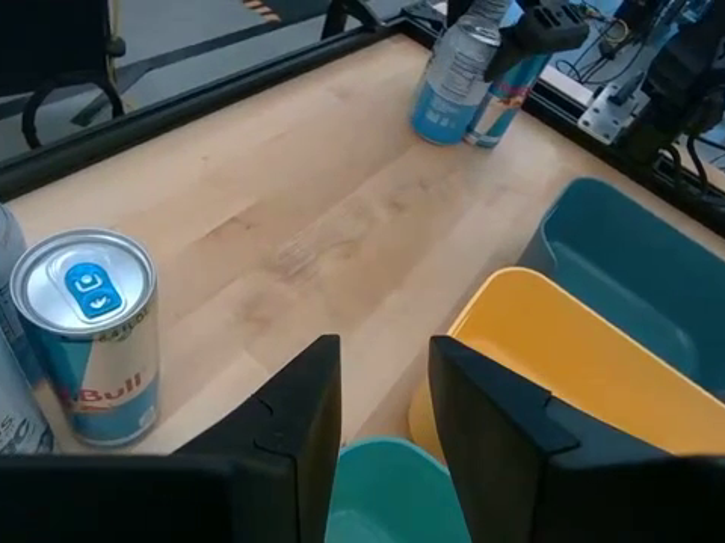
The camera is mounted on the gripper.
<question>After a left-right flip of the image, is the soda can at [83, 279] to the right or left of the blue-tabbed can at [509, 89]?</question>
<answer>Right.</answer>
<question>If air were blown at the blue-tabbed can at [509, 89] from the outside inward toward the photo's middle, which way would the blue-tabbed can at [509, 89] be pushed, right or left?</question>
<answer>Left.</answer>
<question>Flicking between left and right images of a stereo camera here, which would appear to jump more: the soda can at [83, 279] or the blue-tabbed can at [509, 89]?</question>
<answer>The soda can.</answer>
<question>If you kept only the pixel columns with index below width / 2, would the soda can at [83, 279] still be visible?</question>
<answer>Yes.</answer>
